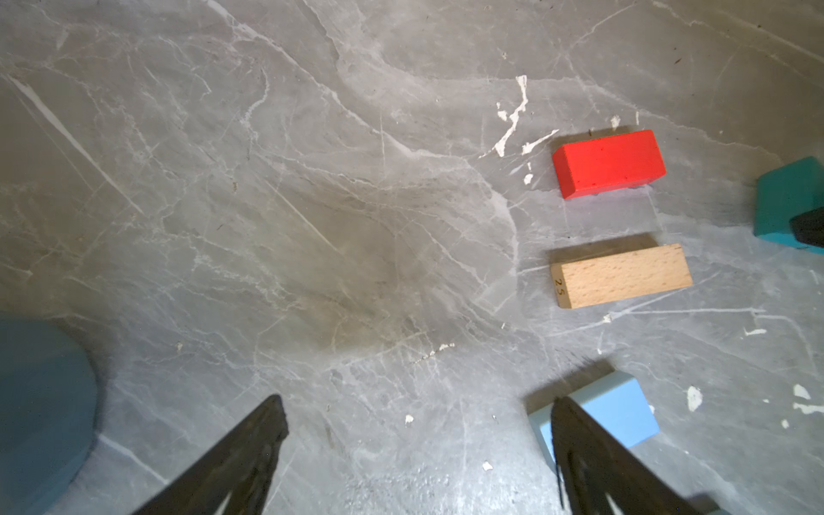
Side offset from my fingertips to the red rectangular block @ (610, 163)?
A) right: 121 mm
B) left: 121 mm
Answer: A
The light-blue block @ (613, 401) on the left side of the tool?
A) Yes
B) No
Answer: B
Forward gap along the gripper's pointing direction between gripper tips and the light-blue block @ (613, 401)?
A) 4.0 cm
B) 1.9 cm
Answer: A
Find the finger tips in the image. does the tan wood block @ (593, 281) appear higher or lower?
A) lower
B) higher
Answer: B
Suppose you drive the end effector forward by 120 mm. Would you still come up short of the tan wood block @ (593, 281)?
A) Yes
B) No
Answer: B
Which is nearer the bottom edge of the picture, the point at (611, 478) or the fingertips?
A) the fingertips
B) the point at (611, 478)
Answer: B
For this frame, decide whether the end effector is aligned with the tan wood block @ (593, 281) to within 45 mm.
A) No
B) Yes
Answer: A
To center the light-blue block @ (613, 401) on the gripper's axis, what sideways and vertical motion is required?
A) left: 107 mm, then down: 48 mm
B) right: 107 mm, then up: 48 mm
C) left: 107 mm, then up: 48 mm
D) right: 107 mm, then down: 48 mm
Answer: D
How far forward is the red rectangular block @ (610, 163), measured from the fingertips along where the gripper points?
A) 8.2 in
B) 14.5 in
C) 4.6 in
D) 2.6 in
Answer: C
